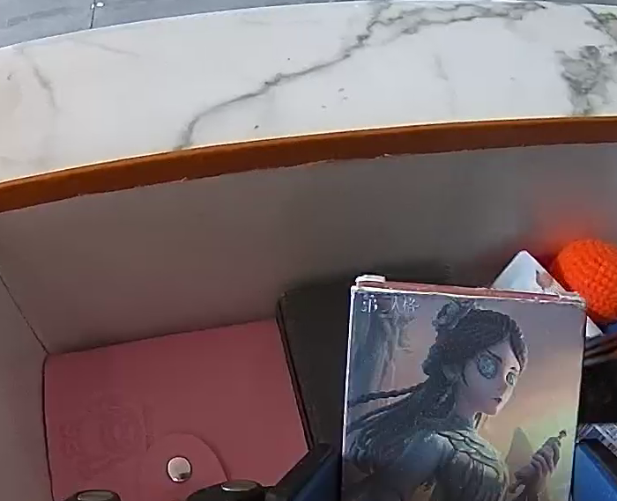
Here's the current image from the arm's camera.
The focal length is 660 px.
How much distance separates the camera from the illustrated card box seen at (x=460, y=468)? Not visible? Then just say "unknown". approx. 5.5 inches
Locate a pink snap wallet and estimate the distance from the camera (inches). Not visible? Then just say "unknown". (x=169, y=407), 9.8 inches
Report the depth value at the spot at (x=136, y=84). approx. 15.0 inches
